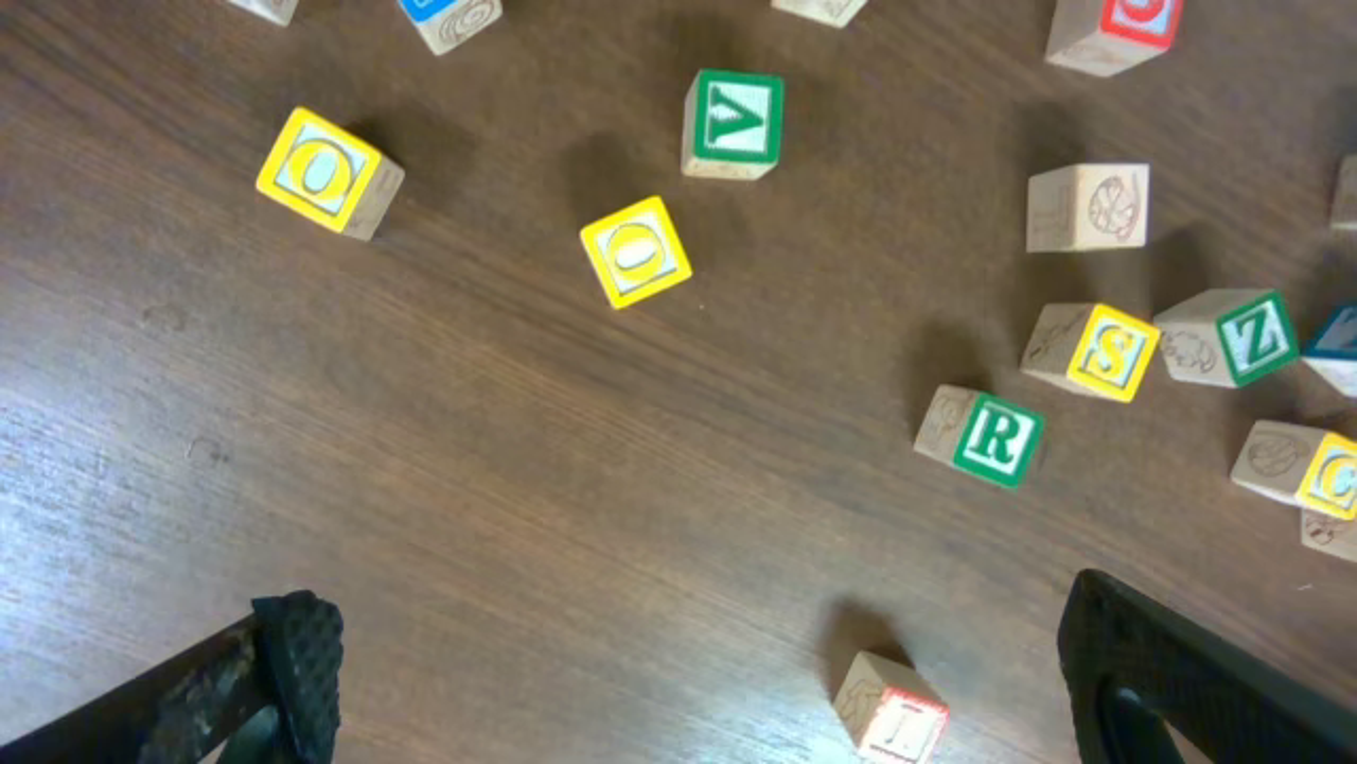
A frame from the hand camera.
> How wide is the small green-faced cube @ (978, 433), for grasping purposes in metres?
0.042m
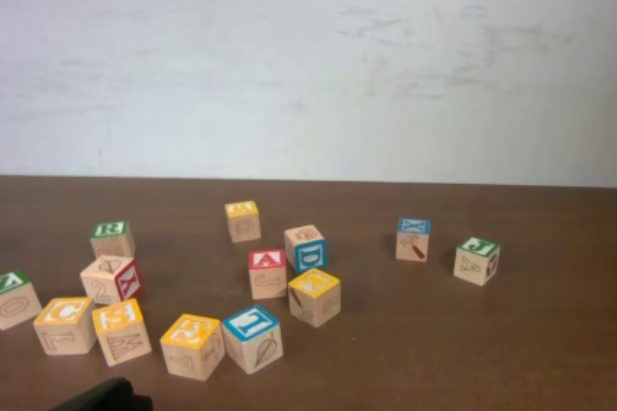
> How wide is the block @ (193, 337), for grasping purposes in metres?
0.042m
